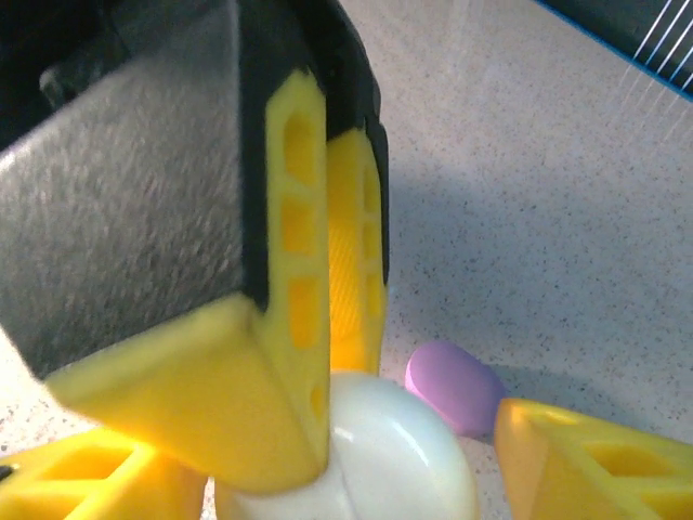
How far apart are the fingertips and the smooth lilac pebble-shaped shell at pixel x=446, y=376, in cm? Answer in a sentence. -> Distance from the claw tips to the smooth lilac pebble-shaped shell at pixel x=446, y=376 is estimated at 16.0cm.
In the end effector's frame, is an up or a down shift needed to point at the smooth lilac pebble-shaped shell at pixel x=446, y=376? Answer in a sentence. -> For pointing at the smooth lilac pebble-shaped shell at pixel x=446, y=376, the required vertical shift in gripper coordinates is down.
